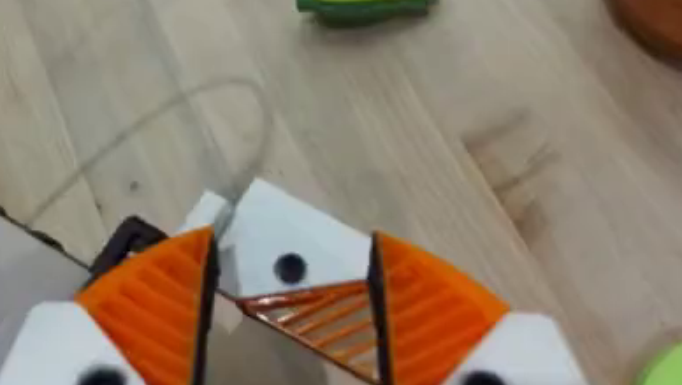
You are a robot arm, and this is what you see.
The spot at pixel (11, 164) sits 16.9 in from the camera.
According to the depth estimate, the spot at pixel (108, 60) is 17.7 in from the camera.
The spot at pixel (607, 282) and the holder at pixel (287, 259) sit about 9.3 in from each other.
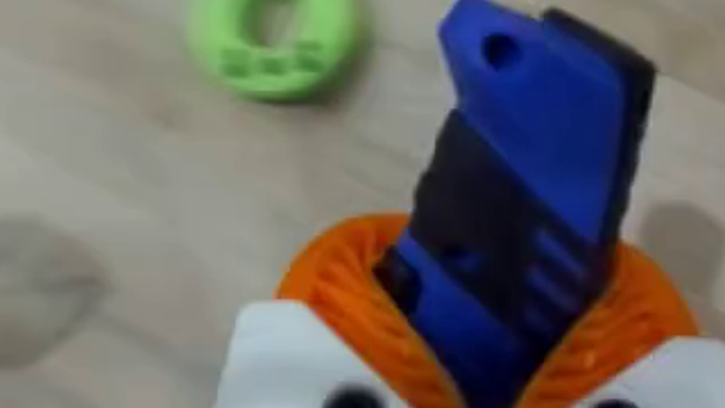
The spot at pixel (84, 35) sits 19.7 in from the camera.
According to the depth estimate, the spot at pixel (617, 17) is 16.4 in from the camera.
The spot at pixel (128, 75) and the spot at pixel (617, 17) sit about 10.8 in from each other.
